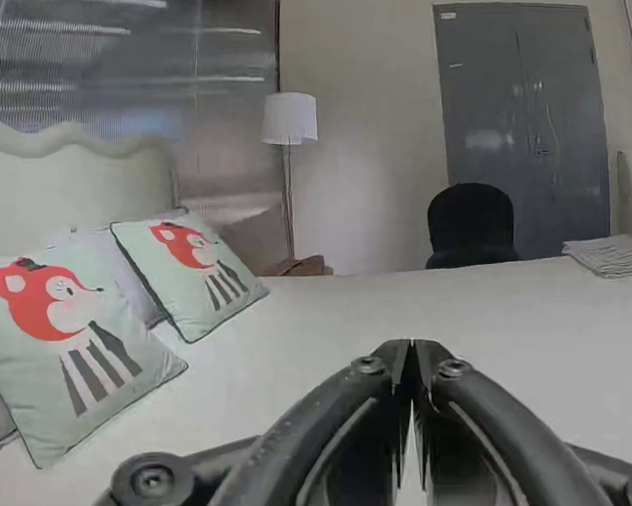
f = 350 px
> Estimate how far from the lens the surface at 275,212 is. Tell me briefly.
Close to 2.75 m.
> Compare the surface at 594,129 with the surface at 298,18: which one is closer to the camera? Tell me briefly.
Closer: the surface at 594,129
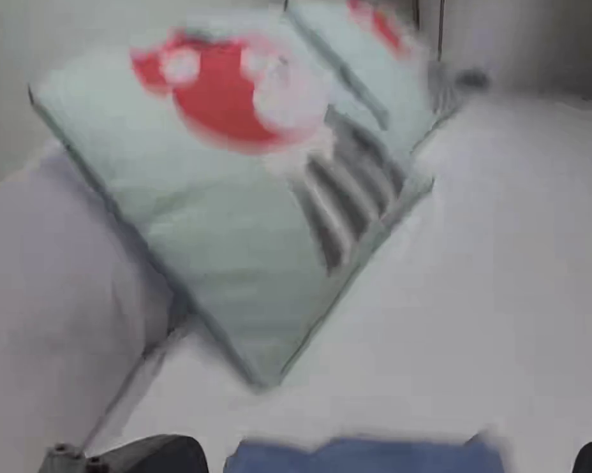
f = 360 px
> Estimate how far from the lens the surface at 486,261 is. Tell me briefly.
Close to 0.39 m.
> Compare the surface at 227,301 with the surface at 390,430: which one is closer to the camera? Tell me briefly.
Closer: the surface at 390,430
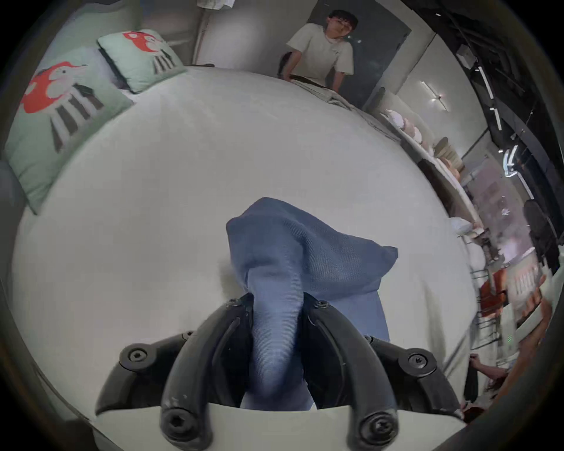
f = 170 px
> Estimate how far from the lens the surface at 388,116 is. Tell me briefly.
Close to 2.00 m.
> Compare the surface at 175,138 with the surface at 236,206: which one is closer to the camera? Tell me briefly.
Closer: the surface at 236,206
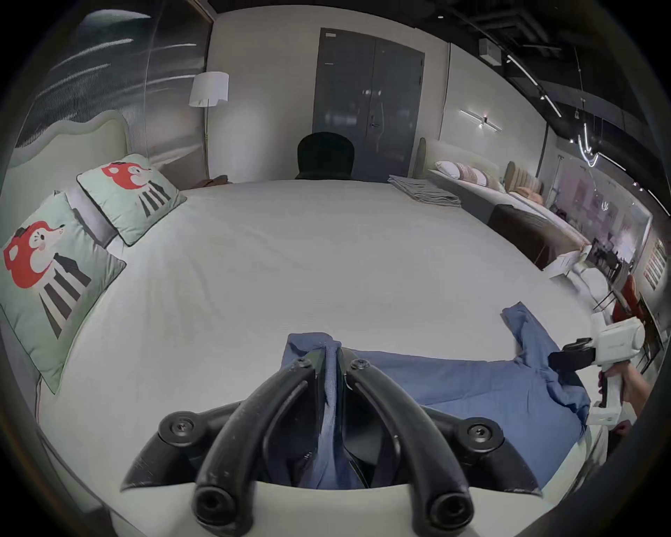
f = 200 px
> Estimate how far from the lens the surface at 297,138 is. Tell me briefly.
Close to 2.05 m.
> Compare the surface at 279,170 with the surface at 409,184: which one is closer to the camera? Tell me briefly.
Closer: the surface at 409,184
